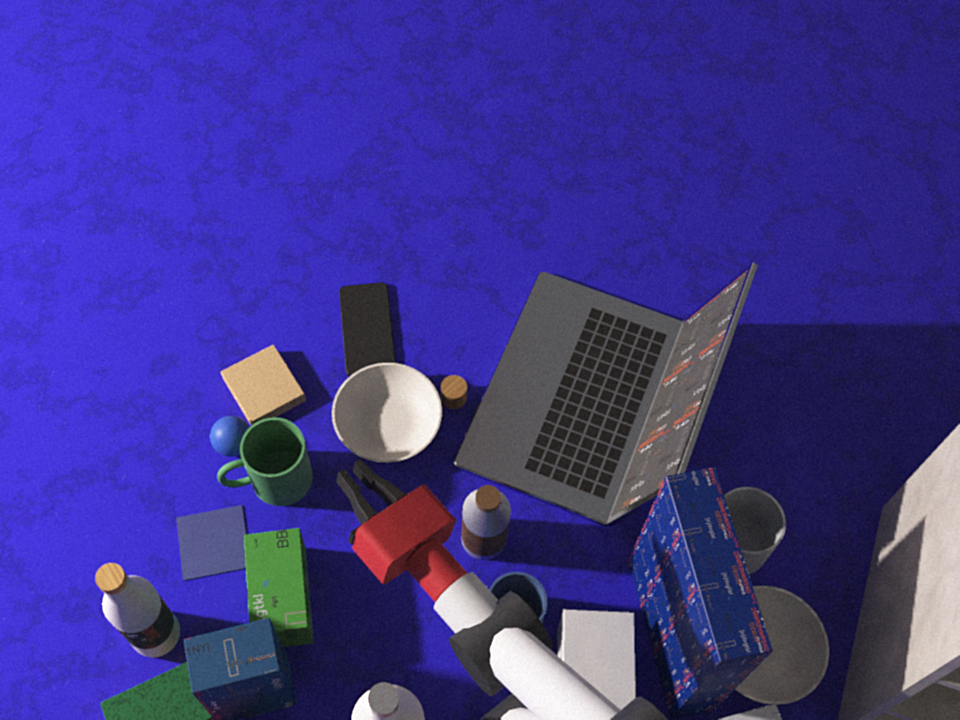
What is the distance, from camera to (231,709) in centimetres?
138.9

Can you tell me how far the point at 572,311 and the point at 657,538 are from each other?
43.1cm

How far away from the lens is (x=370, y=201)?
178.9 cm

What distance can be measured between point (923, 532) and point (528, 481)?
48.9 cm

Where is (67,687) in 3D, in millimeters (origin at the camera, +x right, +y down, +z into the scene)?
(-495, 393, 1454)

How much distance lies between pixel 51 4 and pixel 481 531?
3.776 ft

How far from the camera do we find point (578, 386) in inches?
64.72

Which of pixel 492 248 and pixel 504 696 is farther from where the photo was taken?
pixel 492 248

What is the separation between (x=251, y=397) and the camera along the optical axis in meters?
1.61

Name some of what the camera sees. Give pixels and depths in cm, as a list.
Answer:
- bottle [137,611]: 134.0 cm
- cylinder [453,392]: 161.1 cm

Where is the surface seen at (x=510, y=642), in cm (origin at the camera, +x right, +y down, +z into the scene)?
(2.9, 26.5, 113.8)

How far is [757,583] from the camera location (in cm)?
153.8

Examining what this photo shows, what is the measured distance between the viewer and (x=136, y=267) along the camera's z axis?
1.73 meters

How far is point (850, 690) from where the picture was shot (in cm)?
144.7

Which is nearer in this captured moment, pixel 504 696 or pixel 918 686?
pixel 918 686

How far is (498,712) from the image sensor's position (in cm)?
133.2

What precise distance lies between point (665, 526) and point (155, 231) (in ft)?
2.88

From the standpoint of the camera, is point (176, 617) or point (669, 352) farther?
point (669, 352)
